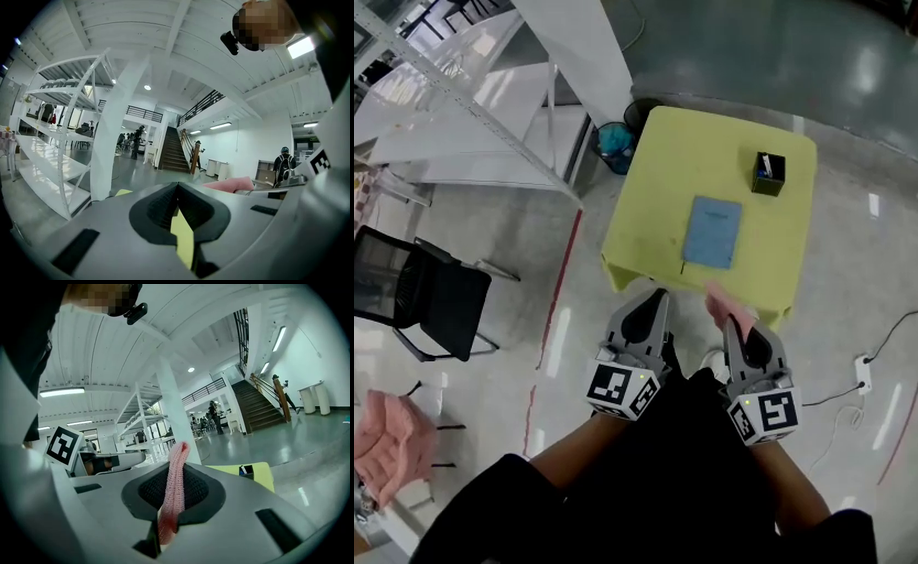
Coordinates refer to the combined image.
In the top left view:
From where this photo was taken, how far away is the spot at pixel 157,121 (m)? approximately 6.249 meters
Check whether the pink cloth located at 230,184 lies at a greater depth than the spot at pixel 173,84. nope
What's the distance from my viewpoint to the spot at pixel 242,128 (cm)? approximately 281.3 centimeters
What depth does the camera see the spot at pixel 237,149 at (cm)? approximately 281.6 centimeters
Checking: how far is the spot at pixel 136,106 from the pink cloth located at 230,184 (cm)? approximately 712.1 centimeters
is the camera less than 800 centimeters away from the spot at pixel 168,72 yep
